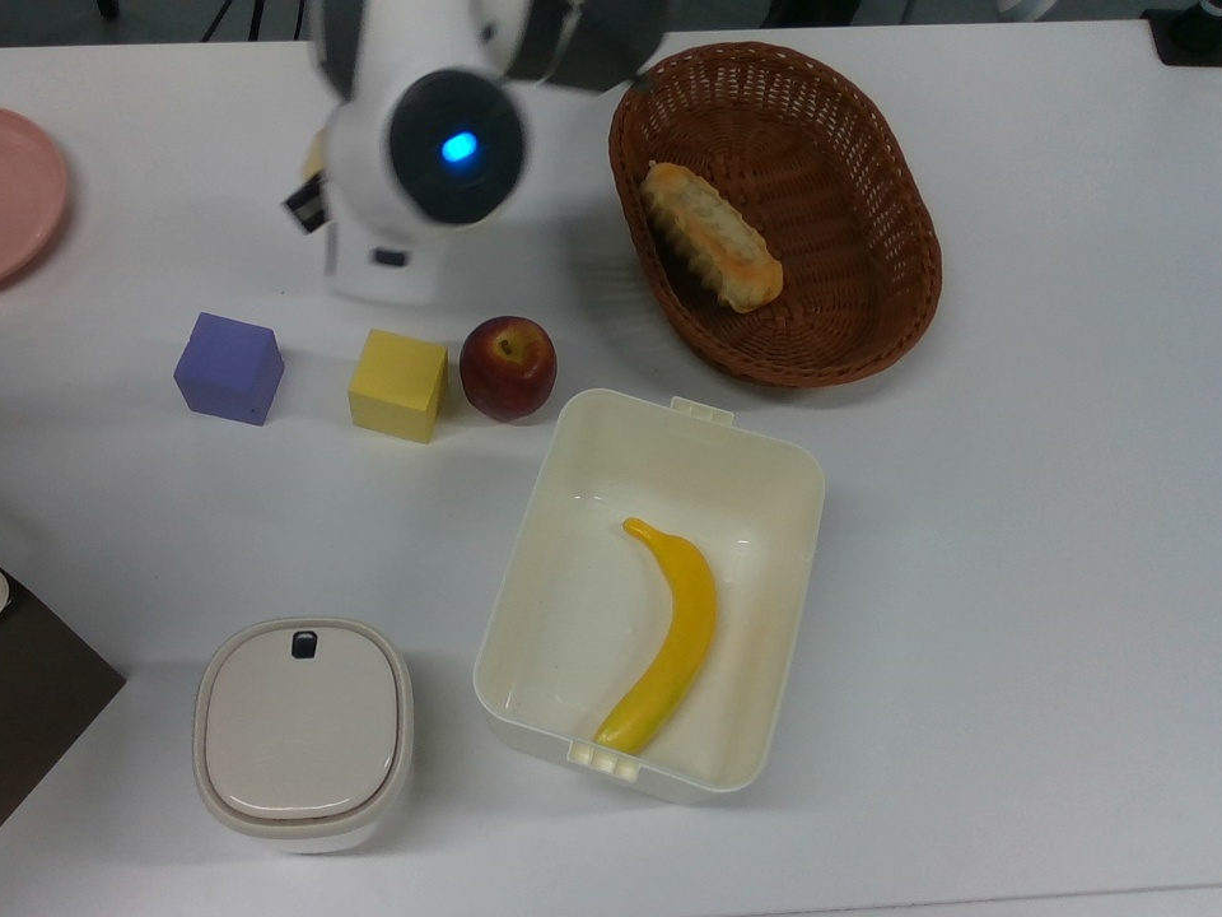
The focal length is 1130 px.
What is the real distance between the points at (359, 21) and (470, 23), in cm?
5.4
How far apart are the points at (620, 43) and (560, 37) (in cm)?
3.1
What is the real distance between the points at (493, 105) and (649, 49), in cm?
11.5
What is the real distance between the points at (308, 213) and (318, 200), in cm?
1.2
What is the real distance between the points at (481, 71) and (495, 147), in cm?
3.3
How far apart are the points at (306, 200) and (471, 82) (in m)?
0.276
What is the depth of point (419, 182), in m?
0.522
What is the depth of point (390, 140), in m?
0.513
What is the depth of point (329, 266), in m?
0.663
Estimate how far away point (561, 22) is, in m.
0.556
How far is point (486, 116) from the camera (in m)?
0.518
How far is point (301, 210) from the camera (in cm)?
76.6
